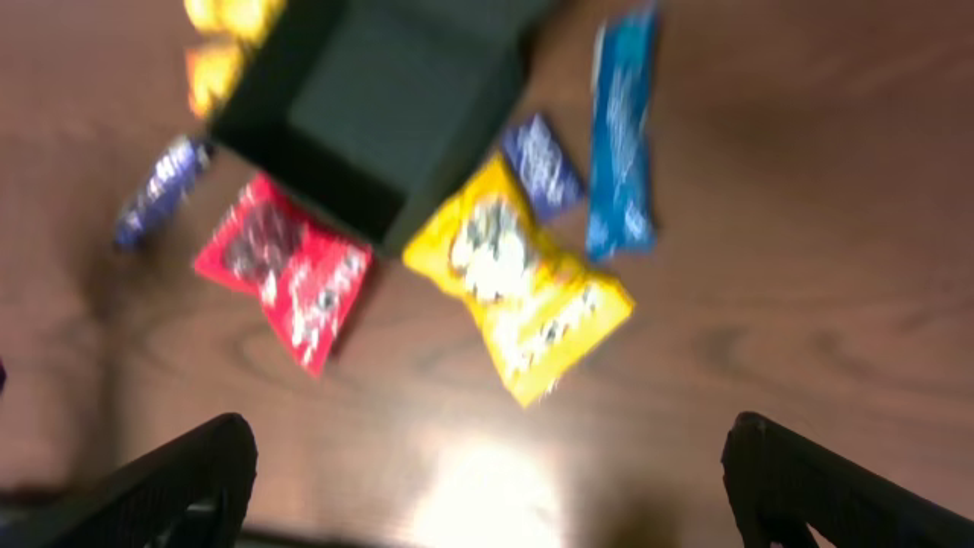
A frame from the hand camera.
From the fingertips, how would one move along the gripper's axes to arrive at the dark box located at (376, 93) (millimeters)? Answer: Left 101 millimeters, up 32 millimeters and forward 408 millimeters
Check the distance from my fingertips to the red packet located at (271, 256). Answer in millimeters. Answer: 383 millimeters
